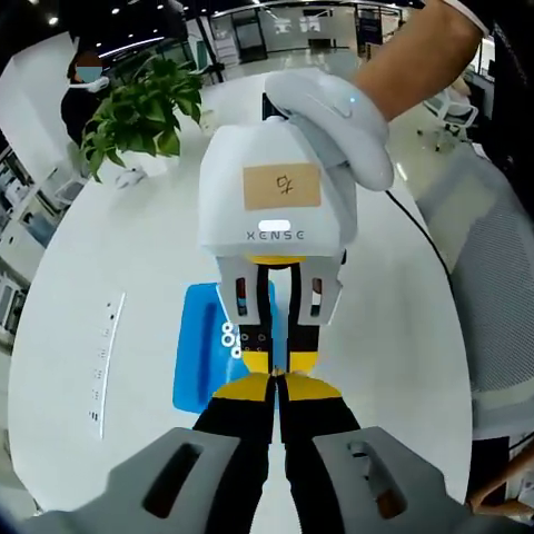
Question: How far from the camera would you say the potted plant is? Tell me briefly.
Answer: Around 41.4 centimeters.

Question: Hey, which is nearer the camera, the blue container or the tan paper sticker? Tell me briefly.
Answer: Looks like the tan paper sticker.

Question: how long is the tan paper sticker
Tell me briefly.
Answer: Roughly 2.5 centimeters.

